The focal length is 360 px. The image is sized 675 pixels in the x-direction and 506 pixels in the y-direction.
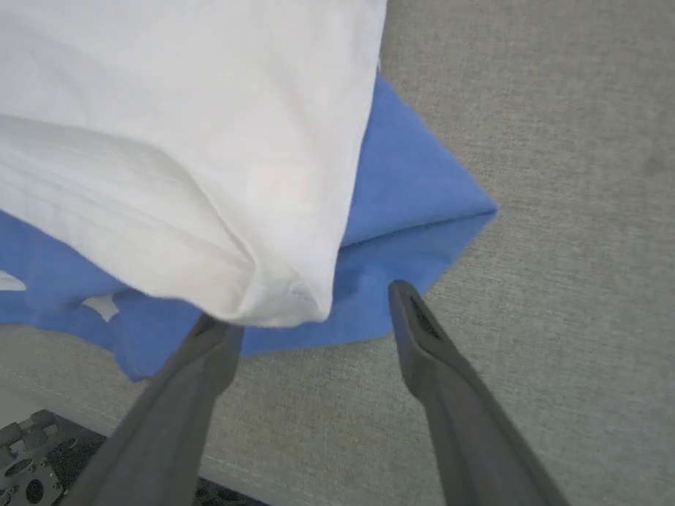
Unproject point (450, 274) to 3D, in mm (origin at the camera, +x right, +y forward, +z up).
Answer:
(40, 134, -8)

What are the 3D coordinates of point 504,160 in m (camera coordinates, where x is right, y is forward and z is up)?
(0.062, 0.140, 0.035)

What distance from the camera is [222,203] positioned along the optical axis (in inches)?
4.88

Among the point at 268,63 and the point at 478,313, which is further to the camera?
the point at 268,63

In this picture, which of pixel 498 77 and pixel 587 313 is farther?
pixel 498 77

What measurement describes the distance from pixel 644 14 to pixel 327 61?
128mm

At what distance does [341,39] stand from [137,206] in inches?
4.25

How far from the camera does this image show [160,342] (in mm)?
145

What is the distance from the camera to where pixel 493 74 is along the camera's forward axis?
150mm

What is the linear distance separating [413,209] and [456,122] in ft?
0.149

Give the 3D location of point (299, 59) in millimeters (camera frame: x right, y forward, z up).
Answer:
(-16, 150, 82)

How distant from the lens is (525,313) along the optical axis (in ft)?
0.412

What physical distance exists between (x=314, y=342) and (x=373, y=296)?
29mm

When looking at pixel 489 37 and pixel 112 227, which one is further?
pixel 489 37

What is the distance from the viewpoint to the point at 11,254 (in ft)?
0.524

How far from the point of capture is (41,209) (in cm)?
13.8

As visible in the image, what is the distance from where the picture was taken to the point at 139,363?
14.4cm

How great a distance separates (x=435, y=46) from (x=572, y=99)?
0.190 ft

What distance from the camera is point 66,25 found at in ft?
0.551

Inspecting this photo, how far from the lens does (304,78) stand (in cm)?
14.7

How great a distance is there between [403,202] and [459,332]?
4.9cm
